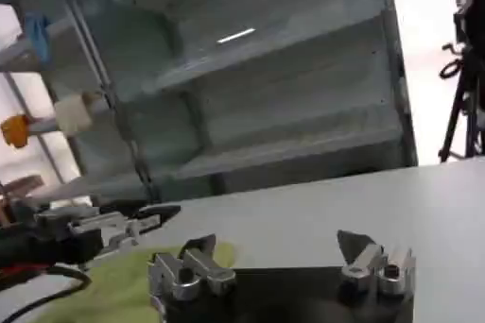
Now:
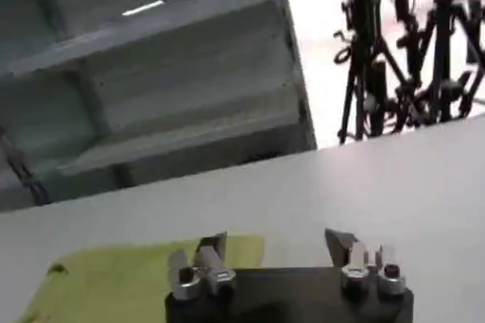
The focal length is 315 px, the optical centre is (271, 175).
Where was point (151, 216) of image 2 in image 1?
[269, 219]
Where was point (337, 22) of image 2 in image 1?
[448, 34]
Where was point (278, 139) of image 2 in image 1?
[372, 156]
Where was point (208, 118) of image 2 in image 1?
[304, 133]
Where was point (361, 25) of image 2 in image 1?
[477, 35]
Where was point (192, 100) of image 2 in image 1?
[288, 116]
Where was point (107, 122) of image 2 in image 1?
[210, 135]
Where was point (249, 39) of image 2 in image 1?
[348, 56]
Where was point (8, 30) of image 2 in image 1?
[143, 57]
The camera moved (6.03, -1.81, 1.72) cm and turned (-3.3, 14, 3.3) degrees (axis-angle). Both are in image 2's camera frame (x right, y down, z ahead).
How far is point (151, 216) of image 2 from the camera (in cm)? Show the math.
Same point in image 1: (269, 219)
Lens distortion: small
Corrected for the turn = (269, 219) rotated by (3.3, -14, -3.3) degrees = (193, 204)
Shift in x = 193 - 151 = 42 px
Pixels from centre = 193 - 271 = -78 px
Depth = (focal length × move right - pixels from centre × move ahead) / shift = (315 × 6.03 - (-78) × 1.72) / 42 = (1899.45 - (-134.16)) / 42 = 2033.61 / 42 = 48.4 cm
